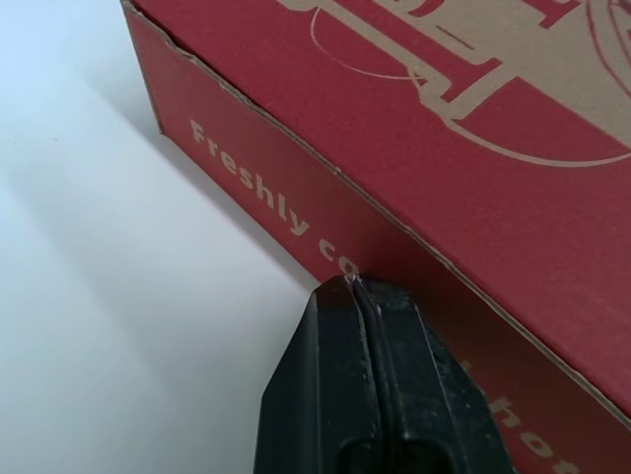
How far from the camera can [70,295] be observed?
4.88 inches

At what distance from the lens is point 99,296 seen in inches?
4.89

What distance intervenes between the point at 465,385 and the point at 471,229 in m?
0.030

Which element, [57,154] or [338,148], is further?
[57,154]

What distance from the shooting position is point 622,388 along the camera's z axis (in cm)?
7.1

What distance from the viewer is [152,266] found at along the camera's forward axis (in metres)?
0.130

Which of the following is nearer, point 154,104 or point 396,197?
point 396,197

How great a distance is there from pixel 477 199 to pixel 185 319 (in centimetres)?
7.8

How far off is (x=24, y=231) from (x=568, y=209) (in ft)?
0.454

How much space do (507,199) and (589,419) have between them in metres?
0.040

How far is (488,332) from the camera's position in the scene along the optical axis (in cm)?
8.1

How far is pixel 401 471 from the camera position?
57mm

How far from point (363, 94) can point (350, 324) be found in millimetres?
51

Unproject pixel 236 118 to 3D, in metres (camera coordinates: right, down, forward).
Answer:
(-0.018, -0.026, 0.105)

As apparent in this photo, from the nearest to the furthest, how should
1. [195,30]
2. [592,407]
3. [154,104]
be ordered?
[592,407] < [195,30] < [154,104]

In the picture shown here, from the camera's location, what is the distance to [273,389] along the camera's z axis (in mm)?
66

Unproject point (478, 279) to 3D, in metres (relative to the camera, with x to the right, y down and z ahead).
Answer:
(0.027, 0.007, 0.078)

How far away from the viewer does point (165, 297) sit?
0.125 meters

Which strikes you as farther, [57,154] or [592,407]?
[57,154]

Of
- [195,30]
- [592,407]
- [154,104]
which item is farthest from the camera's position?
[154,104]

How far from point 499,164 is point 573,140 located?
0.063ft

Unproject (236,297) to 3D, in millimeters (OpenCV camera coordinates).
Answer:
(-21, 16, 127)

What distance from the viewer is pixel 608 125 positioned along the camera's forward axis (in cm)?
10.1
